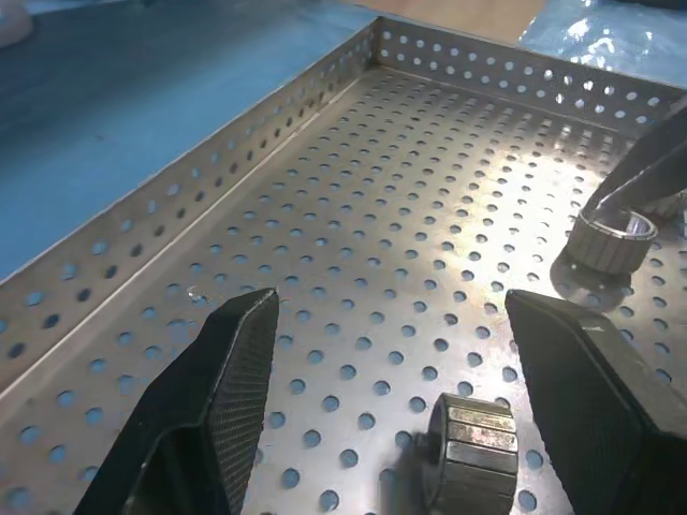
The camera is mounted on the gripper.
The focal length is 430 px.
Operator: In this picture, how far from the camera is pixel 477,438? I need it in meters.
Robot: 0.124
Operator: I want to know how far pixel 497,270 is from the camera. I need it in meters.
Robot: 0.210
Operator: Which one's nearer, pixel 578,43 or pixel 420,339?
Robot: pixel 420,339
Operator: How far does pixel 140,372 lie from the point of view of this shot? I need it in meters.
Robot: 0.166
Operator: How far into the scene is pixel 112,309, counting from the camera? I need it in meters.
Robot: 0.185
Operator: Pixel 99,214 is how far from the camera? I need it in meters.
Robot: 0.173
